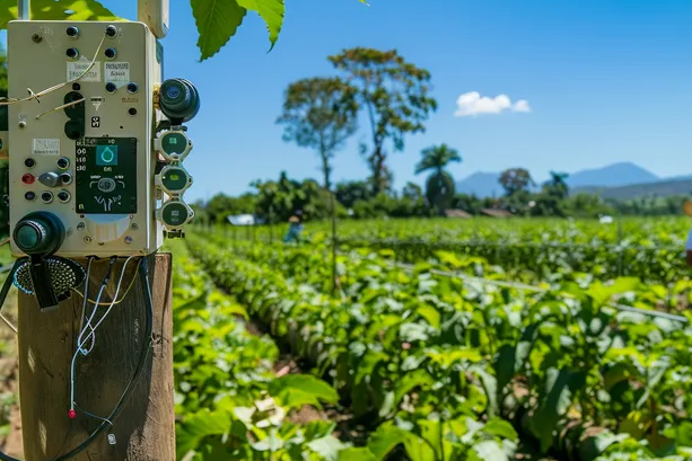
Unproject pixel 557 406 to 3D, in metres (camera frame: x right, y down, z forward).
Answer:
(1.14, 0.95, 3.48)

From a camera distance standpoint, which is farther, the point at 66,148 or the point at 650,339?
the point at 650,339

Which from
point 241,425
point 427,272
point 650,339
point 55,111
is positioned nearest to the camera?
point 55,111

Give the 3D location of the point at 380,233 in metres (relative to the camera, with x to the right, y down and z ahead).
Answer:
(1.19, 0.12, 22.05)

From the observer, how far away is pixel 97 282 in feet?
3.83

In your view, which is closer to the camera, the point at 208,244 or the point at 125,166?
the point at 125,166

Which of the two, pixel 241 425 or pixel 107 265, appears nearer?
pixel 107 265

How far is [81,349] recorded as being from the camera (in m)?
1.16

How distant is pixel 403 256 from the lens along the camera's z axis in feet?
60.6

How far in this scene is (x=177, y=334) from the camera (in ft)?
13.8

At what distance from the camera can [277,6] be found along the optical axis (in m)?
1.09

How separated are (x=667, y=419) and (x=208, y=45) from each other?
351cm

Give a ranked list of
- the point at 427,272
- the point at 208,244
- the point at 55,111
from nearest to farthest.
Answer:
the point at 55,111, the point at 427,272, the point at 208,244

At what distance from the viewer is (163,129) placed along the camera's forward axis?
1.14m

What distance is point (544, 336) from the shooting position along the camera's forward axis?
3.86 metres

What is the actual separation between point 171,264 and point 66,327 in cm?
22

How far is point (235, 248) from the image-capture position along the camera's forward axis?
16376 millimetres

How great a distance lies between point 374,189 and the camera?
51370mm

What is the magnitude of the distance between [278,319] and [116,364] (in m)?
5.87

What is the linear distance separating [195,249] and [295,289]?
16.8m

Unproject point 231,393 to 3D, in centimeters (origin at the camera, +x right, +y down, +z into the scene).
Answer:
(-58, 84, 336)

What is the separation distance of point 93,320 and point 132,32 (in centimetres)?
51

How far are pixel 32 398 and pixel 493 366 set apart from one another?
307 cm
